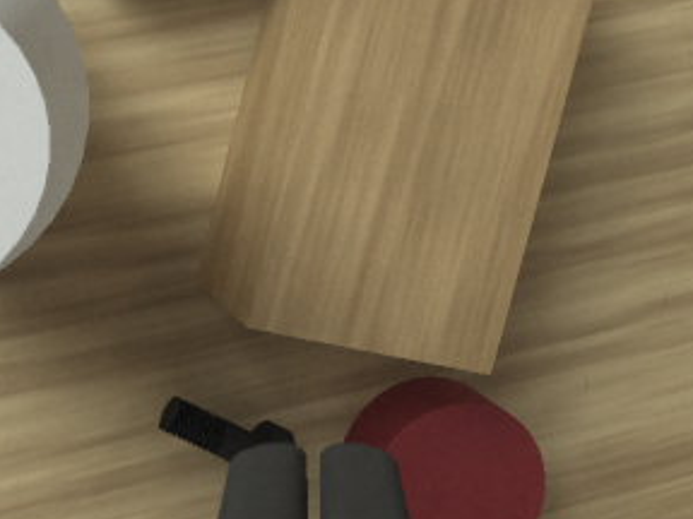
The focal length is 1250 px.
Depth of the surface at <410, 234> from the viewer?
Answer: 23.4 centimeters
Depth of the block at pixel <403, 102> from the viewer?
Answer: 22.8 centimeters
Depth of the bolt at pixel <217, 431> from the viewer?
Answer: 26.4 centimeters
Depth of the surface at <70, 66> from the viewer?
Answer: 14.8 centimeters
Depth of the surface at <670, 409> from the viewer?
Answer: 31.3 centimeters
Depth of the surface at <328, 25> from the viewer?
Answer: 22.1 centimeters
